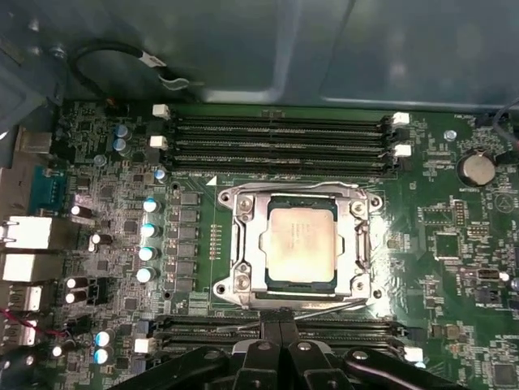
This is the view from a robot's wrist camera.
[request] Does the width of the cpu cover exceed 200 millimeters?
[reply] no
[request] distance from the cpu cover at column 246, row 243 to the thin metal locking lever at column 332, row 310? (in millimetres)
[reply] 64
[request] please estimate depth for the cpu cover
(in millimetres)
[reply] 192
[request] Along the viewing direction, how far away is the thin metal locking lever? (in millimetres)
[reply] 189
